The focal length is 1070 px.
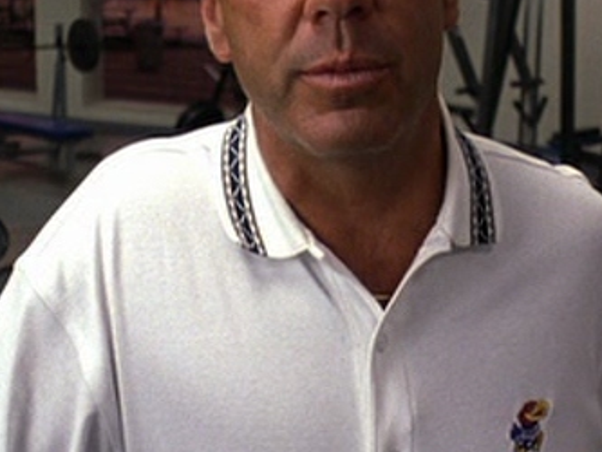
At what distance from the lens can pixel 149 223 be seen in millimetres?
757

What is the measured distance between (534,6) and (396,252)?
4140 mm

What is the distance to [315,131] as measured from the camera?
2.42ft

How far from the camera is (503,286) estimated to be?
807 millimetres

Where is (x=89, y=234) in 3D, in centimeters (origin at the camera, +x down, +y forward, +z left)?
(1, 75, 15)

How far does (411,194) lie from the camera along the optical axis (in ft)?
2.67

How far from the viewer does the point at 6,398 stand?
2.29 ft

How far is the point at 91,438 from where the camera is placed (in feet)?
2.38

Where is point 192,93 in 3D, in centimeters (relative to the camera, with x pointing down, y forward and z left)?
(-46, 371, 38)

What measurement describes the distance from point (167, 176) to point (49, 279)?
0.12 m

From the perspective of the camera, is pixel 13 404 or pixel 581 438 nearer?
pixel 13 404

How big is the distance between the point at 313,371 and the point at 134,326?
0.12 m

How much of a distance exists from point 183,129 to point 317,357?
2884 mm

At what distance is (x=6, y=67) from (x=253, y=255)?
9.08 feet

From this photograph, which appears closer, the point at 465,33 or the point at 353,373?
the point at 353,373

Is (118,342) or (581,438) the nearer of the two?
(118,342)

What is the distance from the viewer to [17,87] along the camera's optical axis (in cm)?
335

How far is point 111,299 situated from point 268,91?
7.1 inches

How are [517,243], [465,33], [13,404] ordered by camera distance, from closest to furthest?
[13,404] → [517,243] → [465,33]

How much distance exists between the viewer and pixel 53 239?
0.76m

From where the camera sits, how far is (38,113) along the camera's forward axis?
344 centimetres

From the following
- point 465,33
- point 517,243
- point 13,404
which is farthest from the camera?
point 465,33

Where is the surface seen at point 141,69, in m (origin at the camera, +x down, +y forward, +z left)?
(-0.53, 3.61, 0.54)
